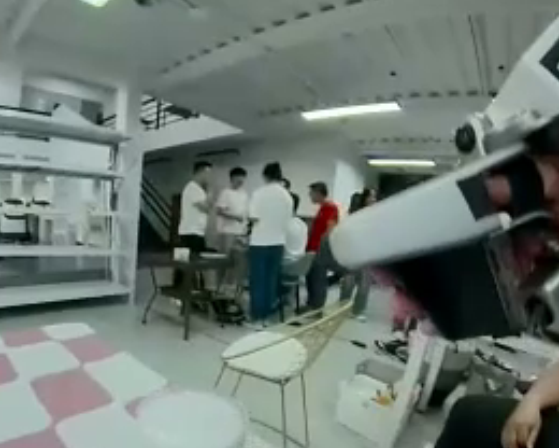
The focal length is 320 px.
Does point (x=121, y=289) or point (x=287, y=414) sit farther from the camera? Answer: point (x=121, y=289)
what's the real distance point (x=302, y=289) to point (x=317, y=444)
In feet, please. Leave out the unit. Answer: 9.0
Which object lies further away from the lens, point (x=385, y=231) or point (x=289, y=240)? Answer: point (x=289, y=240)
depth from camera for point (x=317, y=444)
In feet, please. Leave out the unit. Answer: 4.6
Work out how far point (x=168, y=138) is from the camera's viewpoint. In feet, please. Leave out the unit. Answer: 19.7
